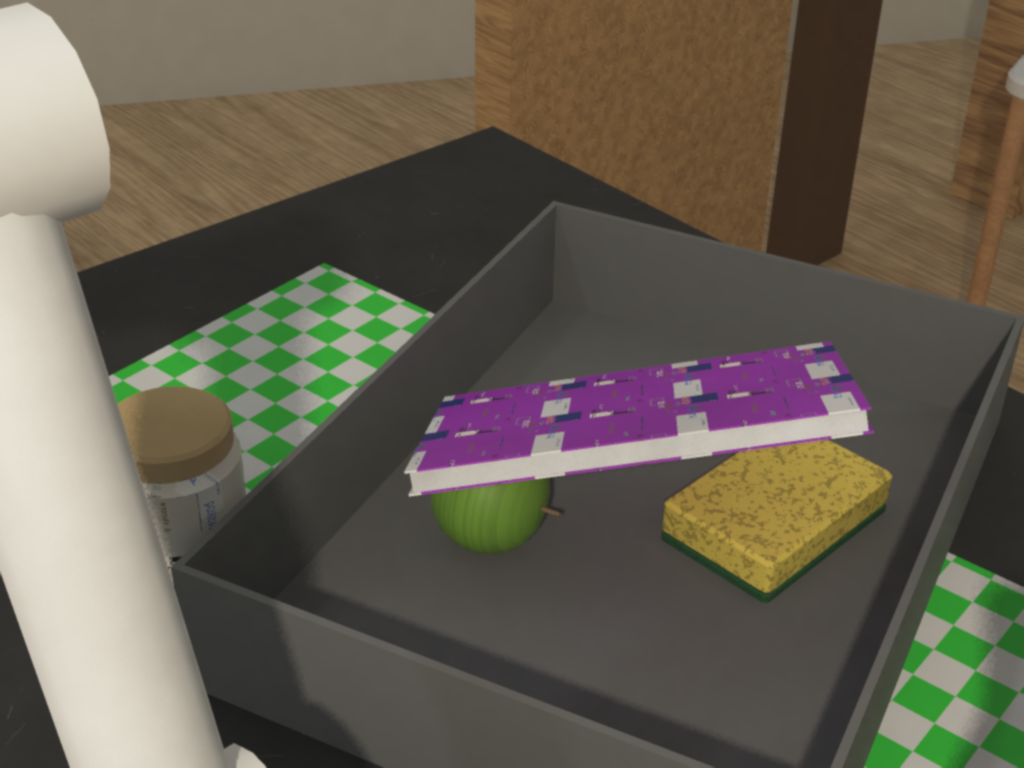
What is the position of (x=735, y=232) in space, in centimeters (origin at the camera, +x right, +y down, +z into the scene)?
(33.7, -22.8, 222.0)

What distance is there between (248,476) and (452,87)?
2.340 meters

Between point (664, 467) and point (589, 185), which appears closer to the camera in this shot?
point (664, 467)

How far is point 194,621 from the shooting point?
0.671m

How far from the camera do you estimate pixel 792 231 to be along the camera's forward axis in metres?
2.424

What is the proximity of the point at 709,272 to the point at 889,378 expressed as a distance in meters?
0.128

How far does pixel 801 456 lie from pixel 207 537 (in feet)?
1.076

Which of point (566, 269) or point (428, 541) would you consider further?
point (566, 269)

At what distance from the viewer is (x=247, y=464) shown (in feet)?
2.763

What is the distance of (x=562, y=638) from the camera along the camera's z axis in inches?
28.60

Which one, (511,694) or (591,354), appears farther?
(591,354)

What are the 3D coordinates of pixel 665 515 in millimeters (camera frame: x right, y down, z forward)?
(81, 69, 777)

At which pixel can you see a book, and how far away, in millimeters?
(639,418), 688 millimeters

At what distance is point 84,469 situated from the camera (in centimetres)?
42.6

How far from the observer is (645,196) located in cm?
203.5

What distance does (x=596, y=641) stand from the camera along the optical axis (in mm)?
725

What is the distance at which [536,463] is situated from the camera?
0.662 meters

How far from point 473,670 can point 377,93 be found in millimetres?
2463
